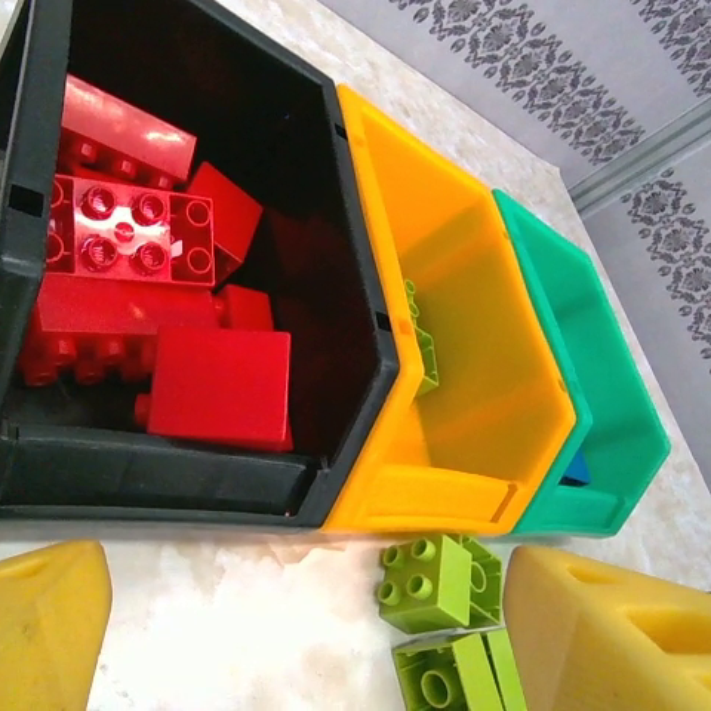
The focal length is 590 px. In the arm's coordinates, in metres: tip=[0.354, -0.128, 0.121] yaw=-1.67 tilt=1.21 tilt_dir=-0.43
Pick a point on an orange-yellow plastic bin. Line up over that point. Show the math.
Orange-yellow plastic bin: pixel (476, 371)
Going straight down, the gripper lands at: (52, 657)
Gap right in the image ≈ 0.162 m
Gap up in the image ≈ 0.144 m
Image right, in the arm's axes = (cos(yaw), sin(yaw)) = (cos(-1.67), sin(-1.67)) = (-0.099, -0.995)
Image up, in the arm's axes = (-sin(yaw), cos(yaw)) = (0.995, -0.099)
Move = gap right × image right + gap up × image up = 0.162 × (-0.099, -0.995) + 0.144 × (0.995, -0.099) = (0.127, -0.175) m
Target = tip + move = (0.354, -0.128) + (0.127, -0.175) = (0.481, -0.303) m
Distance to move = √(0.127² + (-0.175)²) = 0.216 m
Lined up already (within 0.02 m)? 0.216 ≥ 0.02, so no
